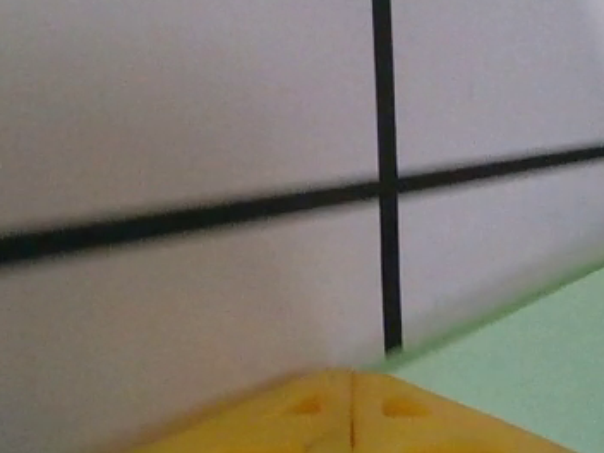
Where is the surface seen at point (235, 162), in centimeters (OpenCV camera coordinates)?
(-0.8, -0.8, 8.5)

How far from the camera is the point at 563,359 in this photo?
13.9cm

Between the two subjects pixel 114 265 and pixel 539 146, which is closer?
pixel 114 265

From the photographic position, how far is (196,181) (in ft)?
0.269

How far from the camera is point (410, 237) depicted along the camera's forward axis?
107mm

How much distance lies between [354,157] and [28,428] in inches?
2.07

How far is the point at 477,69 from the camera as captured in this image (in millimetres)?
112

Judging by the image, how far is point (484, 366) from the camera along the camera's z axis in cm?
12.2

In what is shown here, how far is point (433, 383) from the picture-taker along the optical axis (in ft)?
0.372

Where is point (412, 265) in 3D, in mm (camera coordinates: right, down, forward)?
(18, 6, 108)

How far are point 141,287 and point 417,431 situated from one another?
0.035 meters

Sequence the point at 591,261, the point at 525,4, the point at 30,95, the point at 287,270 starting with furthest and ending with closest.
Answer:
1. the point at 591,261
2. the point at 525,4
3. the point at 287,270
4. the point at 30,95

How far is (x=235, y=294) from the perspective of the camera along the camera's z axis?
87mm

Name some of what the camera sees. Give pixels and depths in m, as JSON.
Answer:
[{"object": "paper", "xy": [563, 344], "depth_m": 0.139}]

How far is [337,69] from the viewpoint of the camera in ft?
0.306

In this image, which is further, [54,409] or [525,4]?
[525,4]

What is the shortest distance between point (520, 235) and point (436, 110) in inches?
1.31

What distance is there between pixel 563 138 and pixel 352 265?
6.0cm
